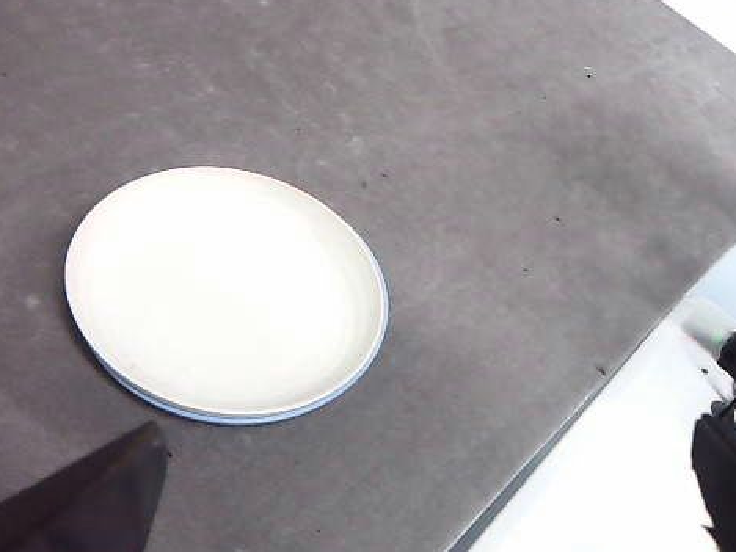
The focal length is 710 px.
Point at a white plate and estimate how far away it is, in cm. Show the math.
Pixel: (226, 297)
Edges: (72, 245), (377, 347)
Span in pixels = √((377 - 72)² + (347 - 245)²) = 322 px
True span ≈ 20.9 cm
Distance from the camera = focal length · true span / span in pixels = 710 · 20.9 / 322 = 46.1 cm
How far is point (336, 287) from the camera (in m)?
0.52
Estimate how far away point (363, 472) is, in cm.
44.7
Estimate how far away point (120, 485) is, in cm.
10.6
